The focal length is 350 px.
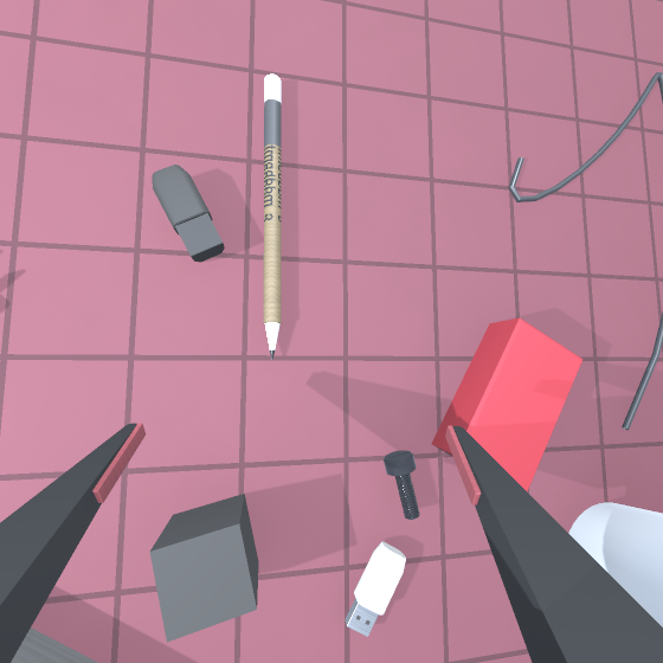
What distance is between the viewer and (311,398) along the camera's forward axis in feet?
0.58

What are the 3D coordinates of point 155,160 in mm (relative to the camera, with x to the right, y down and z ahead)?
(-88, -86, 175)

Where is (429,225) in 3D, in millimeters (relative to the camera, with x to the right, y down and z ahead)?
(56, -61, 200)

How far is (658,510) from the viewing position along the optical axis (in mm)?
209

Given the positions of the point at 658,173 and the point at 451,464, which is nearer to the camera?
the point at 451,464

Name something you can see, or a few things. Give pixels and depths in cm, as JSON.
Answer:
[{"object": "pen", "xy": [272, 210], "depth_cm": 17.5}, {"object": "block", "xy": [513, 396], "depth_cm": 16.9}, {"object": "bolt", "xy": [401, 469], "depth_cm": 16.8}, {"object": "cube", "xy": [206, 567], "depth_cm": 13.2}, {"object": "plug", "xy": [375, 587], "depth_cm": 16.5}]

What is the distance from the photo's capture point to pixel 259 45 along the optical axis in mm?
191

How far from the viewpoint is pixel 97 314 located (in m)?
0.16

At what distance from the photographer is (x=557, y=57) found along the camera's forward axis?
22.9cm

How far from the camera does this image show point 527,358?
0.565 feet

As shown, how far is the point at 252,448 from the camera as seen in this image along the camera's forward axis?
6.70 inches

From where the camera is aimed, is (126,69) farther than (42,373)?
Yes

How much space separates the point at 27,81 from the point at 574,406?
0.34 meters

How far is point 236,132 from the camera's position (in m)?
0.18

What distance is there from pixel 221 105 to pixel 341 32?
85mm

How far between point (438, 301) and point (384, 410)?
0.224ft

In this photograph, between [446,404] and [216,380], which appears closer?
[216,380]

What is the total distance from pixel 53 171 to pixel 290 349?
141 mm
